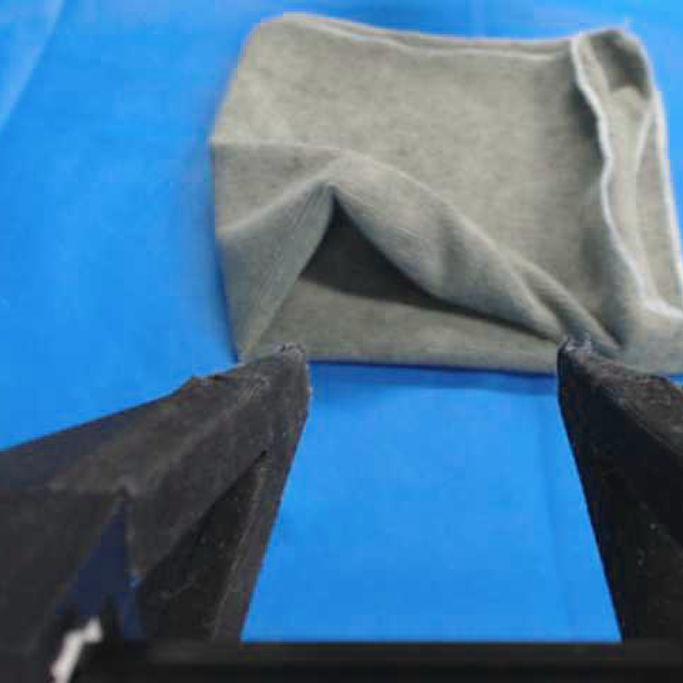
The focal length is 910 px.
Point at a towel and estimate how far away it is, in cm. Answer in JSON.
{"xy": [434, 199], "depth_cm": 40.2}
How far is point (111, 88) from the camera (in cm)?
50.8
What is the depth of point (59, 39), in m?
0.532
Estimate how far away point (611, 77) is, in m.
0.515
